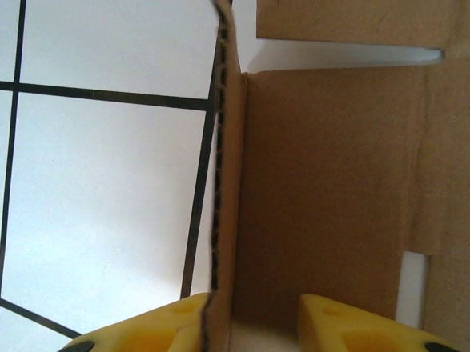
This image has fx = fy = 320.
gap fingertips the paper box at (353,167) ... 49mm
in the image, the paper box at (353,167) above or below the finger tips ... above
